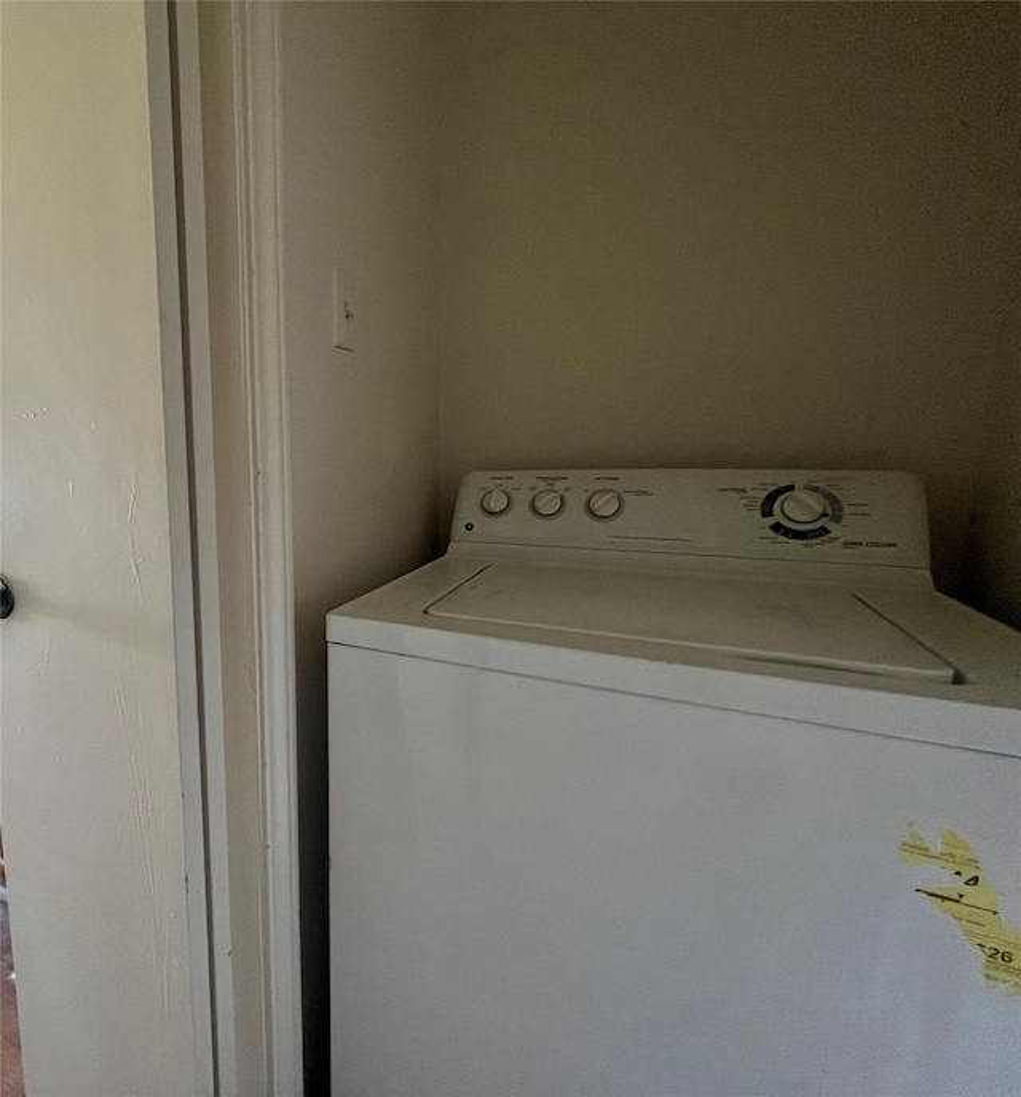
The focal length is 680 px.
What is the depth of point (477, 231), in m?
1.161
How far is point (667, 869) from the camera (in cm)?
61.2
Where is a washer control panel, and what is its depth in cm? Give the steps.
Position in the image: (704, 514)
Edges: (458, 504), (927, 523)
Size in the image = √((927 - 458)² + (523 - 504)²) = 469 px
Real size ≈ 64.9 cm
Depth = focal length · real size / size in the image = 680 · 64.9 / 469 = 94.1 cm
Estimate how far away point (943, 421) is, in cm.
99.2
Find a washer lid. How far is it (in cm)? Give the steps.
Position in the image: (699, 617)
Edges: (441, 598), (953, 670)
Size in the image = √((953 - 441)² + (670 - 598)²) = 517 px
Real size ≈ 55.5 cm
Depth = focal length · real size / size in the image = 680 · 55.5 / 517 = 73.0 cm
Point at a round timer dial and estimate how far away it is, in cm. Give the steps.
Position in the image: (801, 511)
Edges: (760, 509), (843, 512)
Size in the image = √((843 - 760)² + (512 - 509)²) = 83 px
Real size ≈ 11.0 cm
Depth = focal length · real size / size in the image = 680 · 11.0 / 83 = 90.1 cm
